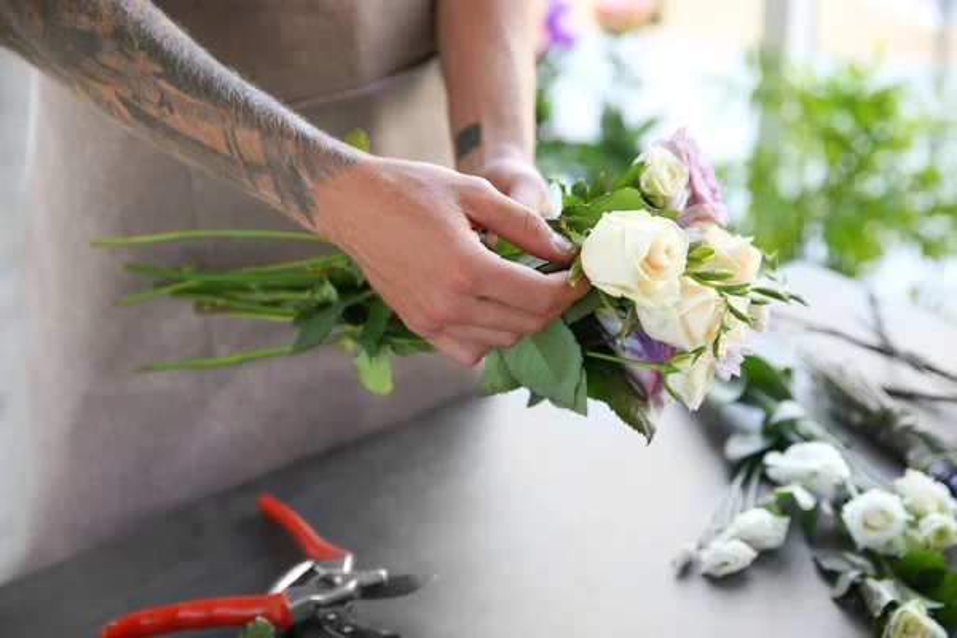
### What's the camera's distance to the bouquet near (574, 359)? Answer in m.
1.03

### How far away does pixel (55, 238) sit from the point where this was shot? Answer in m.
1.29

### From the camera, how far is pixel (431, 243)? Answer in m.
1.00

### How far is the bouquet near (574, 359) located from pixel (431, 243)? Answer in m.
0.11

